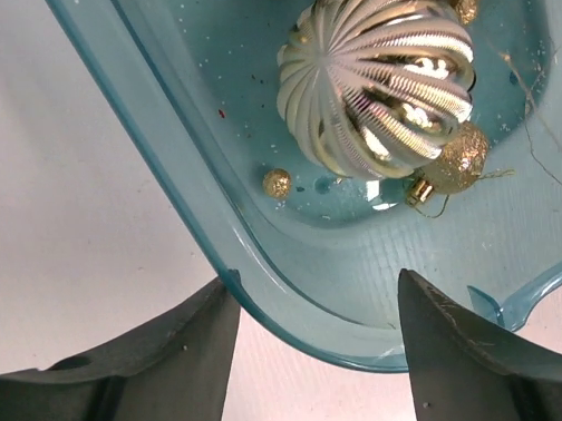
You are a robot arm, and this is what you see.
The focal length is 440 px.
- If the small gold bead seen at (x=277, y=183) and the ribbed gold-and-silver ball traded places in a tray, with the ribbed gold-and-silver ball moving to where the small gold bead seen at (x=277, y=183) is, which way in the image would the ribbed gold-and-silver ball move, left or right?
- Left
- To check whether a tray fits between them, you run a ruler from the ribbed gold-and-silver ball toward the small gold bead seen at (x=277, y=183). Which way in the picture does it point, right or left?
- Left
